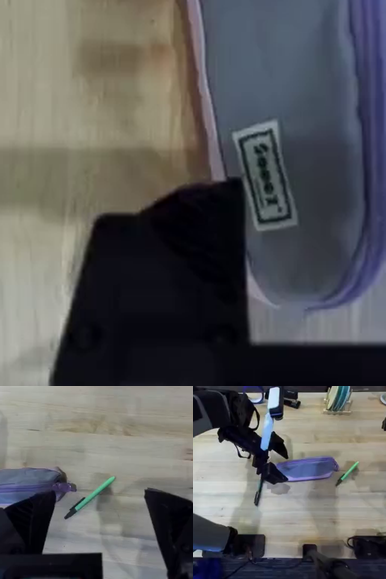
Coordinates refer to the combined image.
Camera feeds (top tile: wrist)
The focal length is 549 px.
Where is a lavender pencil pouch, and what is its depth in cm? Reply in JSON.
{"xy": [296, 71], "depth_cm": 19.7}
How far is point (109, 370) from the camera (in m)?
0.101
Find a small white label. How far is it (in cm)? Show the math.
Position in the image: (266, 177)
Opposite edges: (254, 125), (275, 228)
Apparent span = sqrt((275 - 254)^2 + (228 - 125)^2) = 105 px
Actual span ≈ 4.0 cm
Distance = focal length * actual span / apparent span = 549 * 4.0 / 105 = 20.9 cm
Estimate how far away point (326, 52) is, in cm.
19.0
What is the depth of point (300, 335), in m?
0.261
